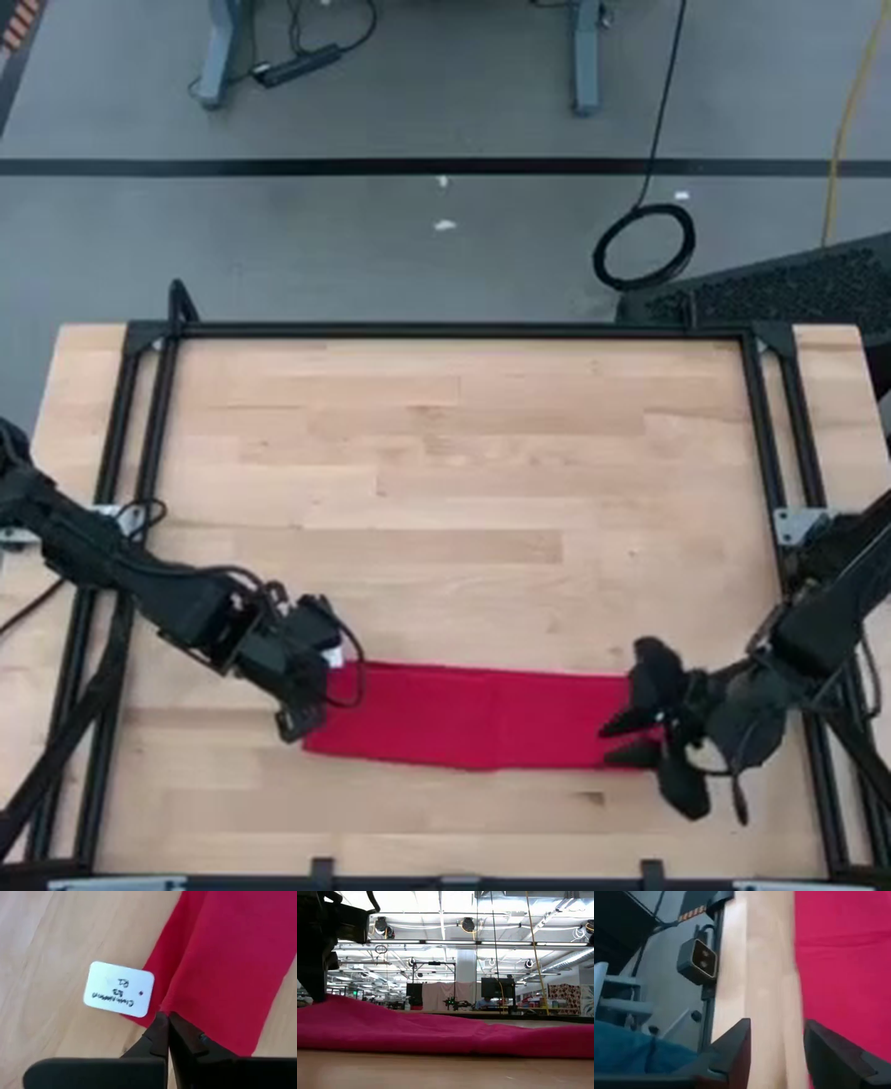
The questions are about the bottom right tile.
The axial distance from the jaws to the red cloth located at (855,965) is 12 cm.
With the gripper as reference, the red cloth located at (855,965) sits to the right.
